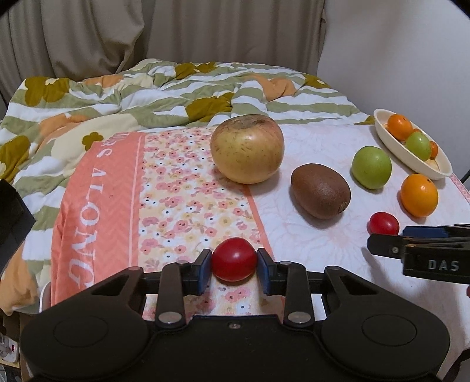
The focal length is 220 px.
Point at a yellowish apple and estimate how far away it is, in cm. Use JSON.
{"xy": [247, 148], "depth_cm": 18.4}
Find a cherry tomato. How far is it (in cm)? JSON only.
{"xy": [234, 259], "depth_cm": 14.0}
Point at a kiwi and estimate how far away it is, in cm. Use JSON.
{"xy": [320, 191], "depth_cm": 17.9}
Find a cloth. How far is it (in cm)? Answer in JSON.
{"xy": [182, 188], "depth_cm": 21.3}
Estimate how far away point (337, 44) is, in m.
0.94
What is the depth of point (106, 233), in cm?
17.0
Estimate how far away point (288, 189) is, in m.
0.22
